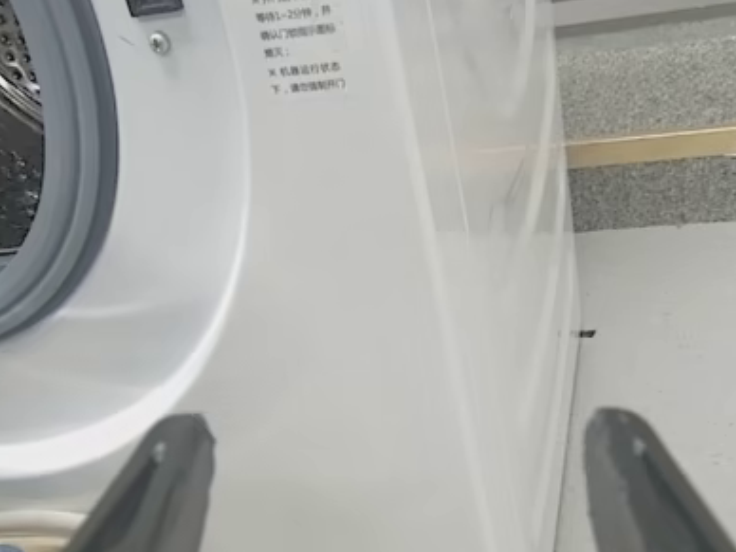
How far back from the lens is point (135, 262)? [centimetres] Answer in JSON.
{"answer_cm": 47.8}
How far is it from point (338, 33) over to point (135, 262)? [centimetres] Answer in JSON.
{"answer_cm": 17.8}
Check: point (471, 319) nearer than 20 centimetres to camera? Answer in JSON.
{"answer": false}
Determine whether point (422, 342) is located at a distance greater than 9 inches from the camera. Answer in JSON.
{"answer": true}
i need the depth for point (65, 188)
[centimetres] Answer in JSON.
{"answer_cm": 45.3}
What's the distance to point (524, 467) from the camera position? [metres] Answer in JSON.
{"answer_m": 0.581}
